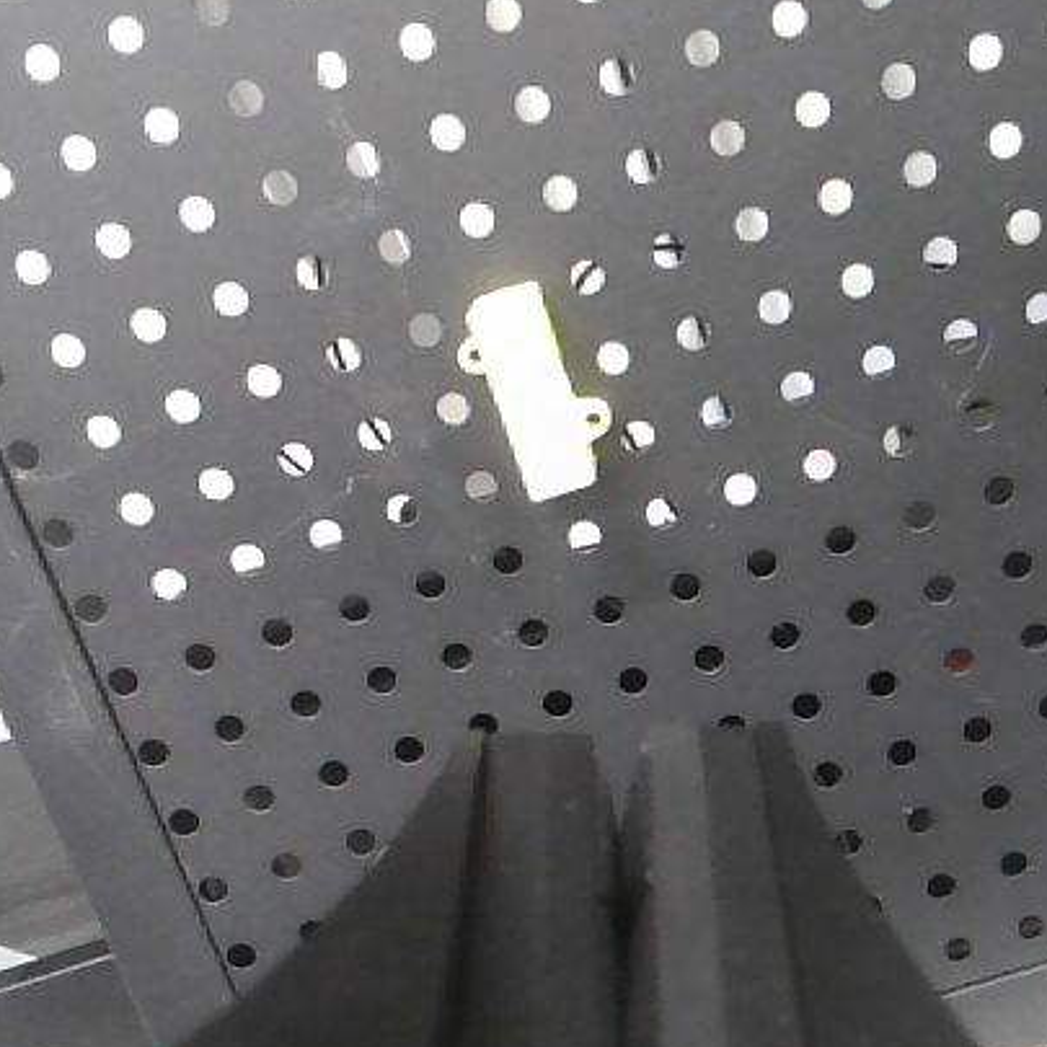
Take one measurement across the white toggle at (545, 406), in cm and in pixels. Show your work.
True size ≈ 3.8 cm
Edge pixels: (487, 292), (586, 487)
Size in the image = √((586 − 487)² + (487 − 292)²) = 219 px
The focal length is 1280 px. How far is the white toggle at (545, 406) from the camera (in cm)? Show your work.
Depth = focal length × true size ÷ size in the image = 1280 × 3.8 ÷ 219 = 22.2 cm
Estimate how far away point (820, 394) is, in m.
0.24
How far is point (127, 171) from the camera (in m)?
0.23
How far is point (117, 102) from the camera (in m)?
0.22
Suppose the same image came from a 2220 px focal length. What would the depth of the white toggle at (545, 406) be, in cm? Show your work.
Depth = focal length × true size ÷ size in the image = 2220 × 3.8 ÷ 219 = 38.5 cm
